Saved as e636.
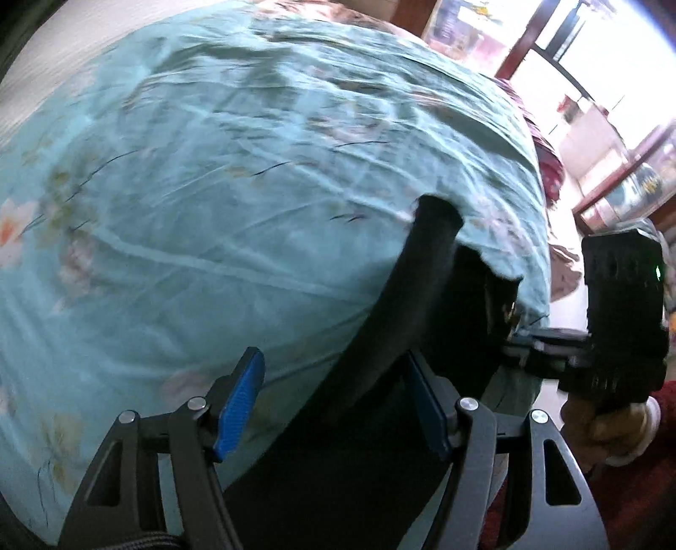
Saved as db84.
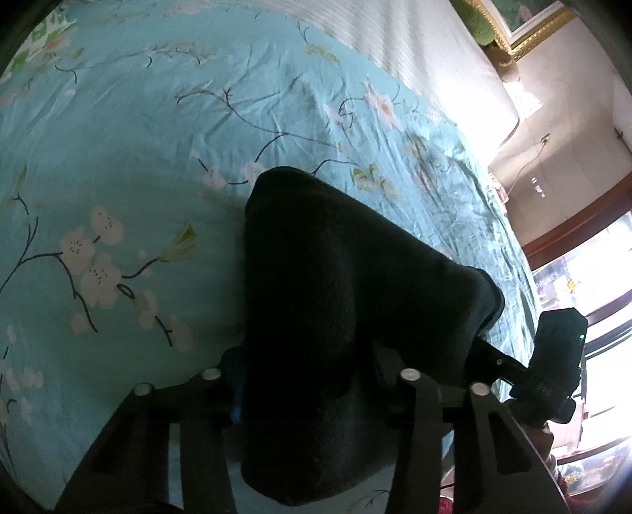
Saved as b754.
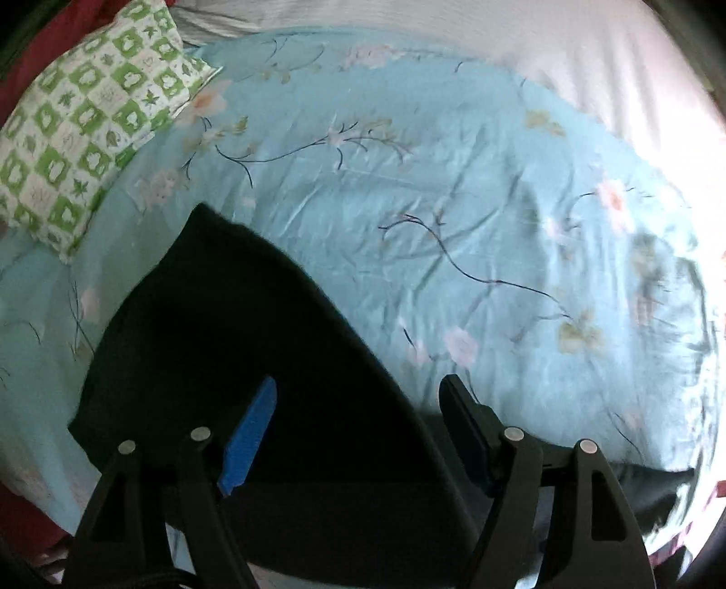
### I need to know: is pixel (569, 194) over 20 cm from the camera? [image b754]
Yes

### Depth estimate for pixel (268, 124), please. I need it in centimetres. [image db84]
19.2 cm

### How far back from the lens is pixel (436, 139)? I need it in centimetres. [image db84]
47.7 cm

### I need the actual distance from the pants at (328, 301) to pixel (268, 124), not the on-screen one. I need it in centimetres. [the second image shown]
17.6 cm

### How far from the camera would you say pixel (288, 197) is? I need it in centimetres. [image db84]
11.4 cm

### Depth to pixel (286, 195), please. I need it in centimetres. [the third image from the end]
16.3 cm

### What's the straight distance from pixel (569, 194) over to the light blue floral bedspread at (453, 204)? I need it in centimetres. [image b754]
18.1 cm

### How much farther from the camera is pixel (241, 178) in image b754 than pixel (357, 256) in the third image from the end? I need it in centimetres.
8.7 cm

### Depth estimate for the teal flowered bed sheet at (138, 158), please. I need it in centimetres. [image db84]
11.7 cm

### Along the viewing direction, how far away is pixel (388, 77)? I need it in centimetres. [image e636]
24.7 cm

